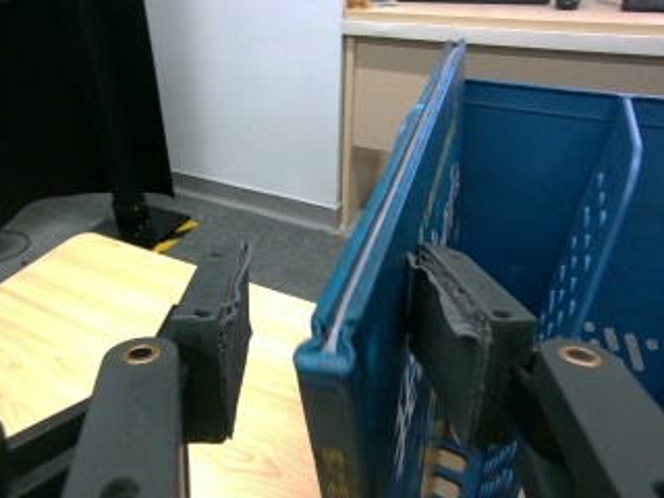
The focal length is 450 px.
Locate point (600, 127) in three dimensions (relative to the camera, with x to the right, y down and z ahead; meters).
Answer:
(0.131, -0.060, 0.233)

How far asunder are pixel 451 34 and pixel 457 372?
52.00 inches

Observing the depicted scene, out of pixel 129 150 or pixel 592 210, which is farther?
pixel 129 150

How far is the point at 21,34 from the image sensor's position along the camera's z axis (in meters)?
1.264

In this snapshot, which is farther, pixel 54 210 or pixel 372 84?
pixel 54 210

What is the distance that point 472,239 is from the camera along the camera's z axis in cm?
28.9

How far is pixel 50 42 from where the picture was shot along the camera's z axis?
1.325m

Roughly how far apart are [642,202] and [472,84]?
0.105 meters

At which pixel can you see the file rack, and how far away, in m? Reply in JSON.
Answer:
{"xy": [526, 169], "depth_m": 0.256}

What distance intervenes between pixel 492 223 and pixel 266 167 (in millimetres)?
1491

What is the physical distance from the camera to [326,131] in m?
1.523

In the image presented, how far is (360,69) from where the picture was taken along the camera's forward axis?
1386mm

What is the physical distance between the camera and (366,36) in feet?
4.344

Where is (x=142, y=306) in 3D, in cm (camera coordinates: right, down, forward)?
(-21.3, 6.4, 48.5)

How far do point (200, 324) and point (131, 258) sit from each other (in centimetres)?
53.9

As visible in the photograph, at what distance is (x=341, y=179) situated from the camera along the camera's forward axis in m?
1.608

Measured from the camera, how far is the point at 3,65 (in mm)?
1272

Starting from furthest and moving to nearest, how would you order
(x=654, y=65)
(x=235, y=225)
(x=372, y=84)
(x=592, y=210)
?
(x=235, y=225) > (x=372, y=84) > (x=654, y=65) > (x=592, y=210)
